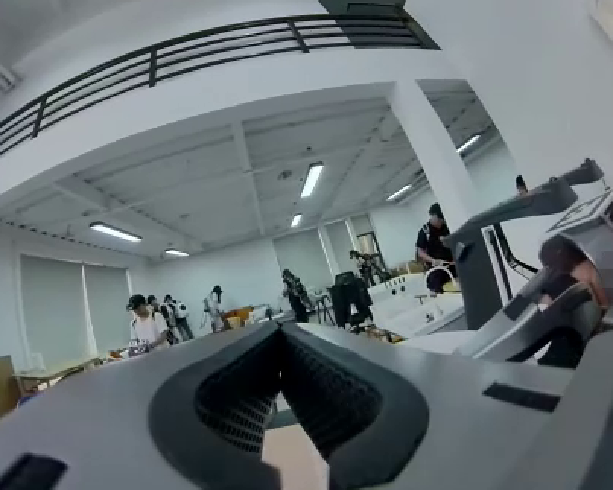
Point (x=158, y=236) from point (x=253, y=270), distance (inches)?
Close to 86.8 inches.
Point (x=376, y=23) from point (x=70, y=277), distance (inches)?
Close to 246.7 inches.
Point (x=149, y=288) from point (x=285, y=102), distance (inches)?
Close to 195.0 inches.
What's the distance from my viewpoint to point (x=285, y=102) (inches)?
That's 60.2 inches.
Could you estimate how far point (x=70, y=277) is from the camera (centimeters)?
Depth: 295.5 centimeters.
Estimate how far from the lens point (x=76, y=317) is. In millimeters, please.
It's roughly 2920 millimeters from the lens.
